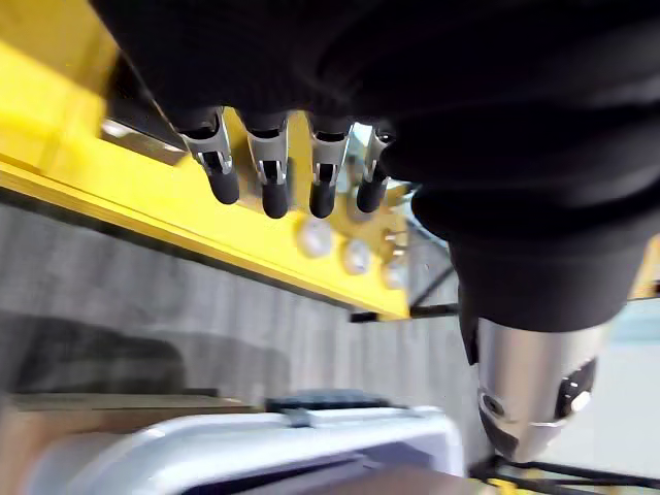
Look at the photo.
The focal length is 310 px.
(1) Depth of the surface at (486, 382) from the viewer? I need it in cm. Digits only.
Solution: 14.2
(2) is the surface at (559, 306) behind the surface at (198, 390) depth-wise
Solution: no
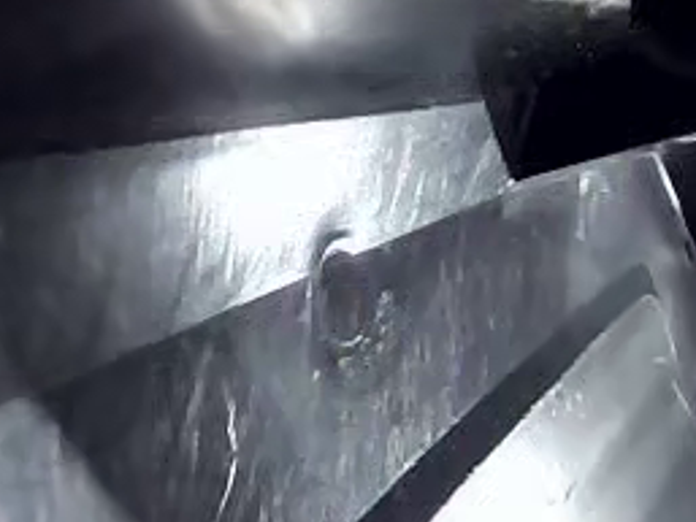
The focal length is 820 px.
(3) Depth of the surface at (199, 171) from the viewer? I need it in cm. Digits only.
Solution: 13.1
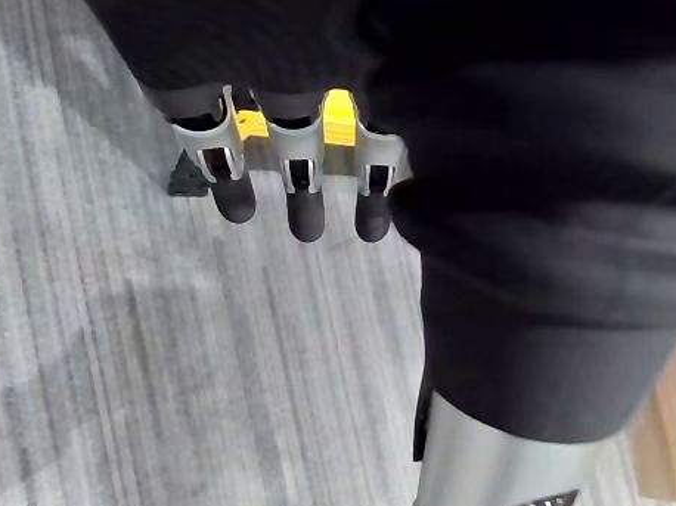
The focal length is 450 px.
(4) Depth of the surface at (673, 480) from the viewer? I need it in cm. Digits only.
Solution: 100.4
